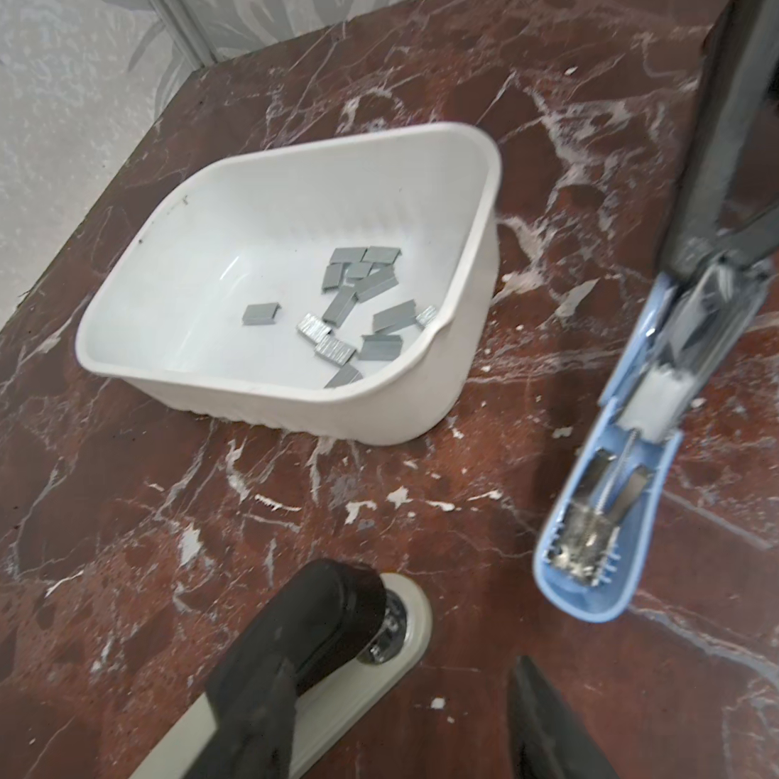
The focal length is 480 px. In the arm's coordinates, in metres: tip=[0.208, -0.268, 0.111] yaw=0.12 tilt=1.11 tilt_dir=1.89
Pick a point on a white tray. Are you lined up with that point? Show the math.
White tray: pixel (238, 238)
Where the gripper would land if it went straight down: (502, 719)
Error right in the image ≈ -0.156 m
Error up in the image ≈ 0.294 m
Image right, in the arm's axes = (cos(yaw), sin(yaw)) = (cos(0.12), sin(0.12)) = (0.993, 0.120)
Image up, in the arm's axes = (-sin(yaw), cos(yaw)) = (-0.120, 0.993)
Move = error right × image right + error up × image up = -0.156 × (0.993, 0.120) + 0.294 × (-0.120, 0.993) = (-0.190, 0.273) m
Target = tip + move = (0.208, -0.268) + (-0.190, 0.273) = (0.018, 0.005) m
Length of the move = √((-0.190)² + 0.273²) = 0.333 m
Lined up (within 0.02 m)? 0.333 ≥ 0.02, so no
